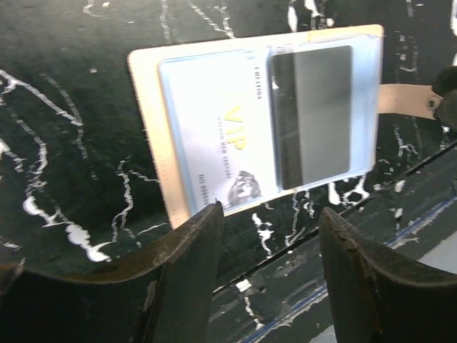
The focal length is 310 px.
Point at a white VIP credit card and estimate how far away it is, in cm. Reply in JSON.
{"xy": [215, 87], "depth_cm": 16.4}
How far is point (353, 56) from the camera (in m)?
0.199
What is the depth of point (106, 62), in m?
0.143
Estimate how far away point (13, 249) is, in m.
0.153
